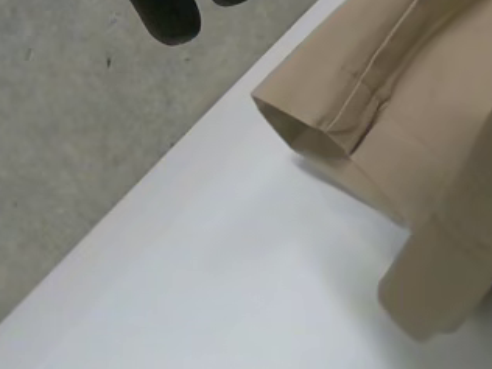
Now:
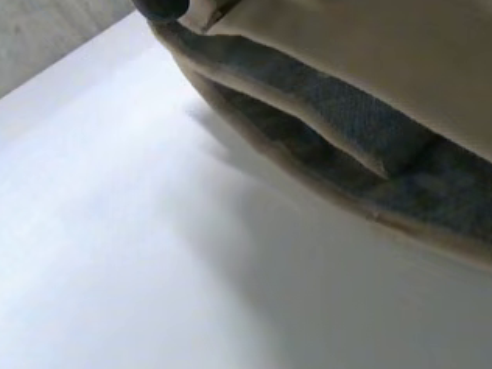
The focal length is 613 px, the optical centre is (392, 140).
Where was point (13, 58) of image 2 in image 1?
[272, 17]
